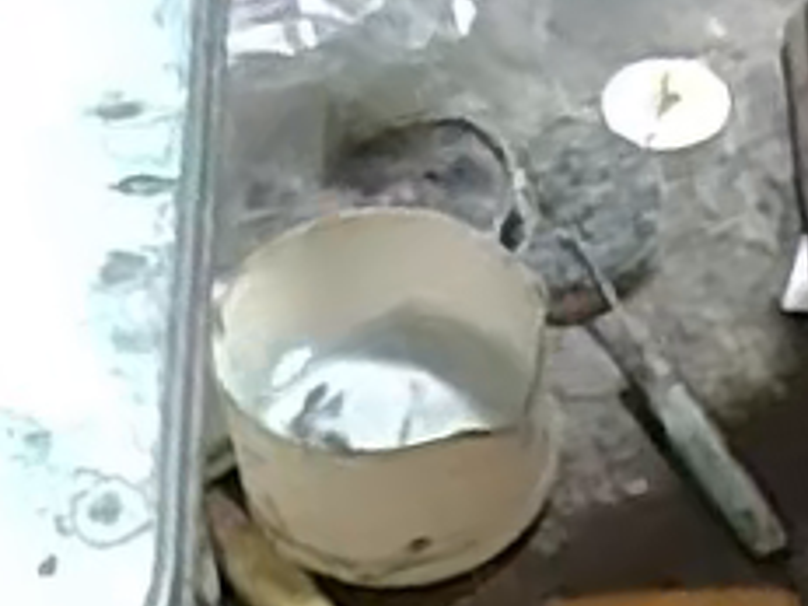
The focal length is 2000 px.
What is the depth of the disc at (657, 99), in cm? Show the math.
Edge pixels: (599, 104), (731, 104)
Actual span ≈ 4.4 cm
Span in pixels = 731 - 599 = 132 px
Depth = focal length * actual span / span in pixels = 2000 * 4.4 / 132 = 66.7 cm
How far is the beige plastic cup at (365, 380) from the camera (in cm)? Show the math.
Edge pixels: (384, 207), (384, 589)
Actual span ≈ 10.8 cm
Span in pixels = 589 - 207 = 382 px
Depth = focal length * actual span / span in pixels = 2000 * 10.8 / 382 = 56.5 cm
